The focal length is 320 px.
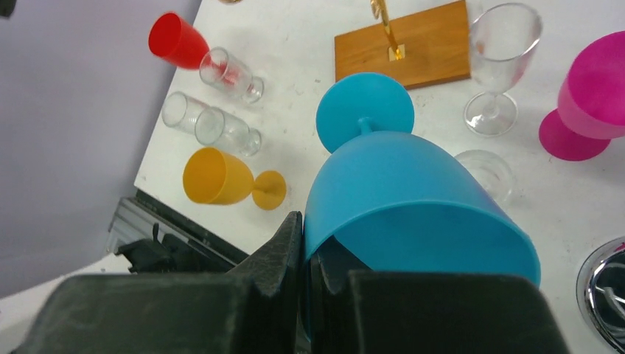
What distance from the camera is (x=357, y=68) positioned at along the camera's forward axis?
1.756 feet

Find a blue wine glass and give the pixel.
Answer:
[397, 199]

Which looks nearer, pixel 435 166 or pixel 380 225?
pixel 435 166

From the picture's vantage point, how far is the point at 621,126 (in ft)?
0.844

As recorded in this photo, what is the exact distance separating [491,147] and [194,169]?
42.8cm

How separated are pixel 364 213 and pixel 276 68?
59.6cm

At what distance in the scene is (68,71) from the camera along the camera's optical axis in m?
0.608

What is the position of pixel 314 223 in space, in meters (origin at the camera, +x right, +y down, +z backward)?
(0.001, 0.015, -0.105)

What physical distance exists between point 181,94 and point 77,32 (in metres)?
0.241

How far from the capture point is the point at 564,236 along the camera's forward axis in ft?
1.293

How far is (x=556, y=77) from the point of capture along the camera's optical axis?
1.389 feet

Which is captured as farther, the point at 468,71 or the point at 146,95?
the point at 146,95

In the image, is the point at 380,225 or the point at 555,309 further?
the point at 555,309

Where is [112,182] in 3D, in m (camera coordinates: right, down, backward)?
(-0.468, 0.014, -0.751)

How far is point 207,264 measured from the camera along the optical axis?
2.072ft

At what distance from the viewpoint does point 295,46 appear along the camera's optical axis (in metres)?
0.623

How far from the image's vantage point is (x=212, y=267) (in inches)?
24.76

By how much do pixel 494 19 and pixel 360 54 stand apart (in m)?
0.275
